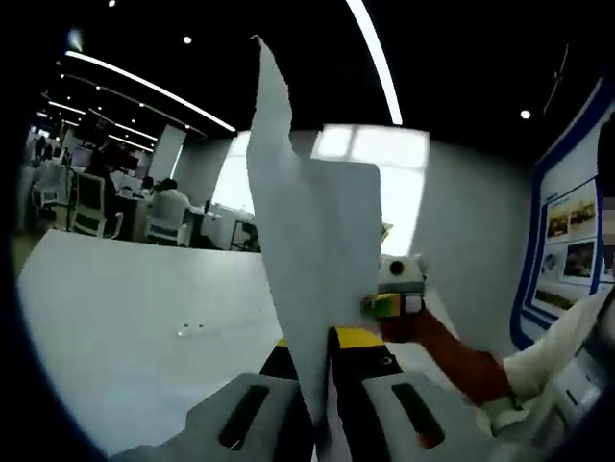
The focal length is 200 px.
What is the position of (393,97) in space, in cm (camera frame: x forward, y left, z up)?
(172.4, -70.9, 142.0)

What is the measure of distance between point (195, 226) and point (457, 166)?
4062 mm

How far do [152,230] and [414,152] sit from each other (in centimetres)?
350.8

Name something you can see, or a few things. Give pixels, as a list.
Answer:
- white table (115, 318)
- blue-framed poster wall (567, 241)

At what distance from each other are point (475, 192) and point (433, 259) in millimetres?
1018

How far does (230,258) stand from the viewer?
2.993ft

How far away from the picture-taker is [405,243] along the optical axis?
2.37m

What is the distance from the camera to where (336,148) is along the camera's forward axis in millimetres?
2930

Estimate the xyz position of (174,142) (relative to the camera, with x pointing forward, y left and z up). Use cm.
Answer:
(390.7, 409.5, 238.6)

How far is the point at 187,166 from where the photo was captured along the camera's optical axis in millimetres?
5115

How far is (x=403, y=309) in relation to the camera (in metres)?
0.23

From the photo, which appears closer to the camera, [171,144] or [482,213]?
[482,213]

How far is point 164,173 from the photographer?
155.78 inches

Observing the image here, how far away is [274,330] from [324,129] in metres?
3.27

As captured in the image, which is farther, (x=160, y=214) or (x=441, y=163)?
(x=441, y=163)

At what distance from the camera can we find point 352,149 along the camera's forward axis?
281.8 cm

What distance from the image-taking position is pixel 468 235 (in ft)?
6.59

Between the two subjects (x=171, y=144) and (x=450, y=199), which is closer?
(x=450, y=199)
